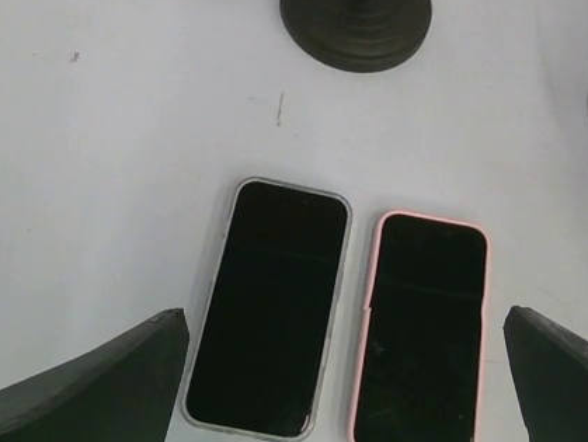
How far back from the lens is the surface at x=524, y=228 (cm)? Round it. Number only.
36
With the surface at x=473, y=404 as zero, what's the depth of the surface at x=101, y=173 (cm)? Round it. Number only.
5
How big is the depth gap between the surface at x=549, y=13 and the surface at x=128, y=278 (cm)? Round it. Number only.
9
What's the depth to the surface at x=267, y=177 (cm)? Round it. Number only.
36
Check: the surface at x=449, y=281 nearer than 70 centimetres to camera?
yes
